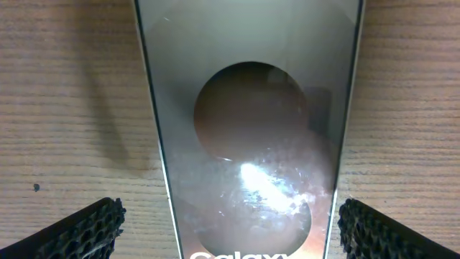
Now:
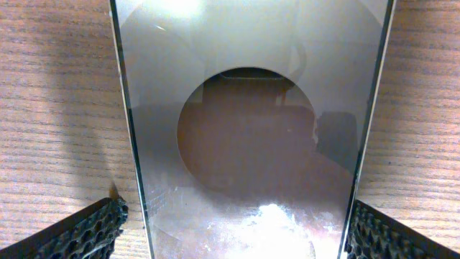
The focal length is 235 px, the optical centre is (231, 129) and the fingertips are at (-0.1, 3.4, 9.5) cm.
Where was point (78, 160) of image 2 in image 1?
[111, 145]
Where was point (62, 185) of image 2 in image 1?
[98, 167]
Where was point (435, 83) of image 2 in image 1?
[405, 67]
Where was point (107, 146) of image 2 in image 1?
[135, 132]
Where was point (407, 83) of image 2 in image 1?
[381, 68]
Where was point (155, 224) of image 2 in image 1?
[177, 195]
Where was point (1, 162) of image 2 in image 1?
[49, 150]
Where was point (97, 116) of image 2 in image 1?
[126, 108]
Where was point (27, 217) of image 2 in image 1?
[70, 195]
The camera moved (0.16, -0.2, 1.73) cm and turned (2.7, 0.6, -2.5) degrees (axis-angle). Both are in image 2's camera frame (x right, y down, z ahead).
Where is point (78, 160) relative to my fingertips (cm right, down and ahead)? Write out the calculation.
Same point in image 1: (111, 145)
Lens distortion: small
Corrected for the turn = (111, 145) rotated by (-2.7, -0.6, 2.5) degrees = (107, 151)
Shift in x = 107 - 78 = 29 px
Pixels from centre = 107 - 231 = -124 px
Depth = (focal length · move right - pixels from centre · move ahead) / shift = (235 · 0.16 - (-124) · 1.73) / 29 = (37.6 - (-214.52)) / 29 = 252.12 / 29 = 8.7 cm
Right of the camera = (x - centre x) · depth / focal length = (78 - 231) · 8.7 / 235 = -5.7 cm
Down from the camera = (y - centre y) · depth / focal length = (160 - 129) · 8.7 / 235 = 1.1 cm
From the fingertips = (right, down, depth) - fingertips = (-5.7, 1.1, 8.7) - (-0.1, 3.4, 9.5) = (-5.6, -2.3, -0.8) cm
Between the fingers? no
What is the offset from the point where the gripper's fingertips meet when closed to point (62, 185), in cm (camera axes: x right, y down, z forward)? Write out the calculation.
Same point in image 1: (98, 167)
Lens distortion: small
Corrected for the turn = (98, 167) rotated by (-2.7, -0.6, 2.5) degrees = (92, 173)
Shift in x = 92 - 62 = 30 px
Pixels from centre = 92 - 231 = -139 px
Depth = (focal length · move right - pixels from centre · move ahead) / shift = (235 · 0.16 - (-139) · 1.73) / 30 = (37.6 - (-240.47)) / 30 = 278.07 / 30 = 9.3 cm
Right of the camera = (x - centre x) · depth / focal length = (62 - 231) · 9.3 / 235 = -6.7 cm
Down from the camera = (y - centre y) · depth / focal length = (185 - 129) · 9.3 / 235 = 2.2 cm
From the fingertips = (right, down, depth) - fingertips = (-6.7, 2.2, 9.3) - (-0.1, 3.4, 9.5) = (-6.6, -1.2, -0.2) cm
Between the fingers? no
